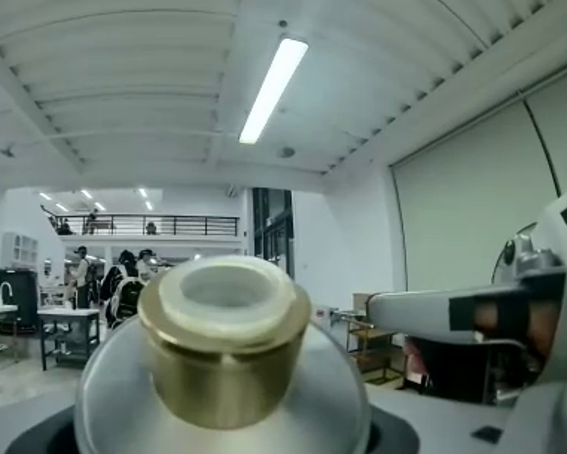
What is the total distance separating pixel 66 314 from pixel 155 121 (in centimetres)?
242.3

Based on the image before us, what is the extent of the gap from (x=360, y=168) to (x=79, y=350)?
4.46 meters

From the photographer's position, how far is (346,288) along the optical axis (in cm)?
333.2

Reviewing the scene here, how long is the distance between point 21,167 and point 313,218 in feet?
15.87

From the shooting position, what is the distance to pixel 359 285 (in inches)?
121.64

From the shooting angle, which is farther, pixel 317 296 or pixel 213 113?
pixel 317 296

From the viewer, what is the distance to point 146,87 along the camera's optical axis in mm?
1633

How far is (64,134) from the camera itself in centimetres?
152.3

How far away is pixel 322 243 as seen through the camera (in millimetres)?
3982

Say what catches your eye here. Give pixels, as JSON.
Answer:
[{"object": "container", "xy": [220, 368]}]

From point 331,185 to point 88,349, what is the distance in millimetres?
4150

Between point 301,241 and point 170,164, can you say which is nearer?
point 170,164

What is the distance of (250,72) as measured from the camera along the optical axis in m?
1.80

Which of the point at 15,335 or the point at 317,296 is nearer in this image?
the point at 15,335

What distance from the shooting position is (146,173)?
271.8cm

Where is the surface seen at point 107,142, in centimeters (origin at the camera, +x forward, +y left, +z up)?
(212.1, 198.7, 113.2)

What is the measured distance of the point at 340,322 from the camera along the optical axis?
246.9cm

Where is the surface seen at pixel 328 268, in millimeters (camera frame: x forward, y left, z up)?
(3775, -745, -667)
